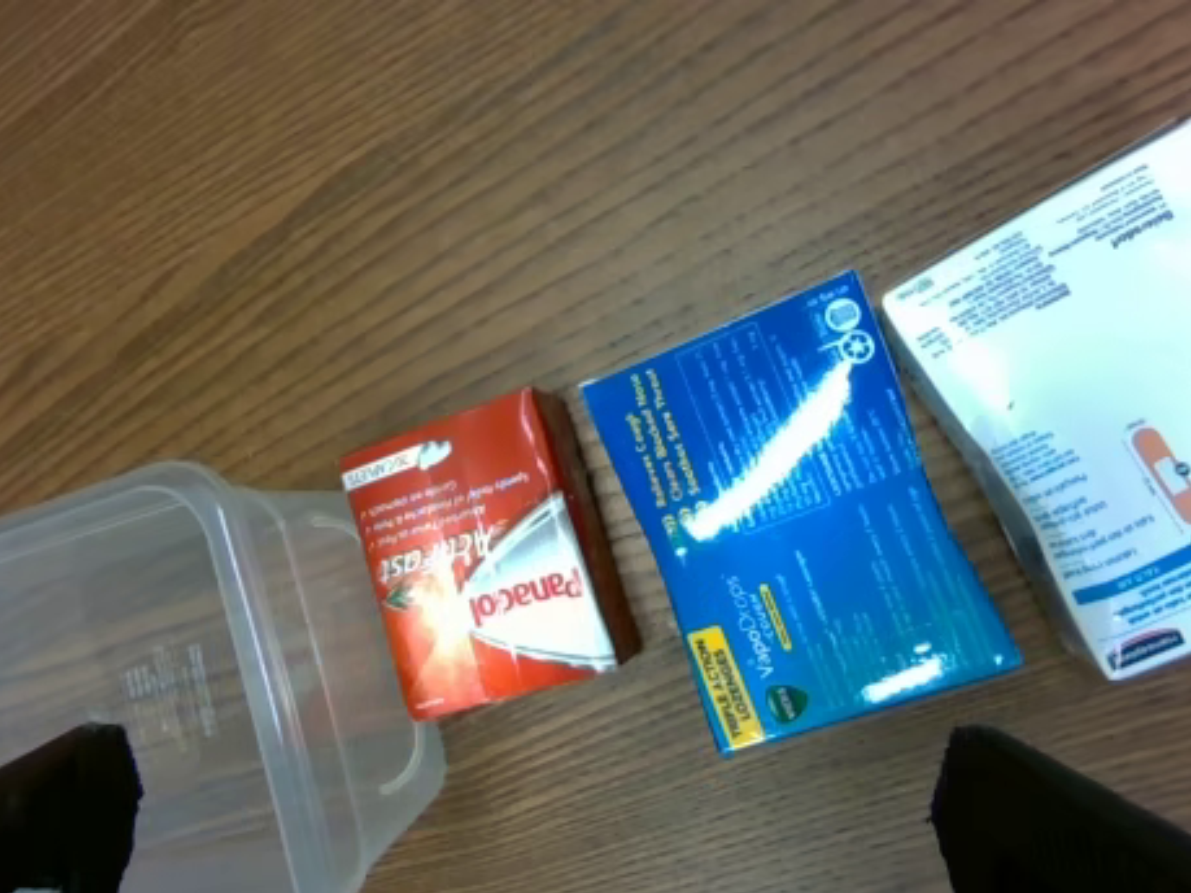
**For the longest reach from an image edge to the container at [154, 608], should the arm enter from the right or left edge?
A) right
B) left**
A) right

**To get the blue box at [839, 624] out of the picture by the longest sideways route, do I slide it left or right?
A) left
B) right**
A) left

